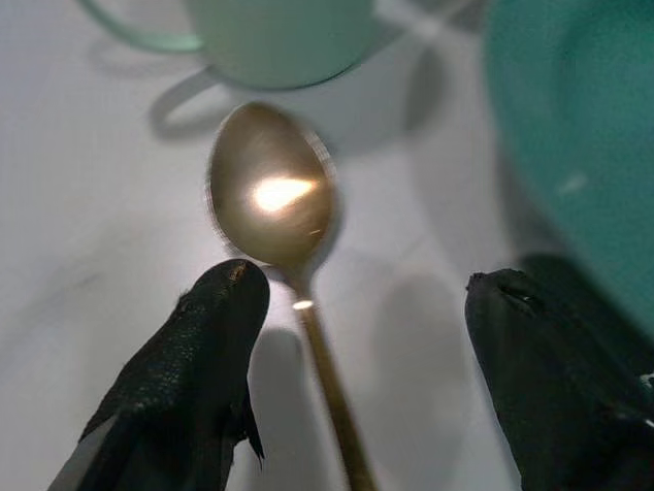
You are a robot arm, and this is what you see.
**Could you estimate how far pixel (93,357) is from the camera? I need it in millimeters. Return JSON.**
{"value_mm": 126}

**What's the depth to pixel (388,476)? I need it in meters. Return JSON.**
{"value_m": 0.103}

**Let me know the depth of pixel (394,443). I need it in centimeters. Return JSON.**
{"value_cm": 10.6}

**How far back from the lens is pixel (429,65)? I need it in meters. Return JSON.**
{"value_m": 0.166}

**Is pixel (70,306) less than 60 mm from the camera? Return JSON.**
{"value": false}

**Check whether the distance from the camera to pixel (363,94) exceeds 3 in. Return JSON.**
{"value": true}

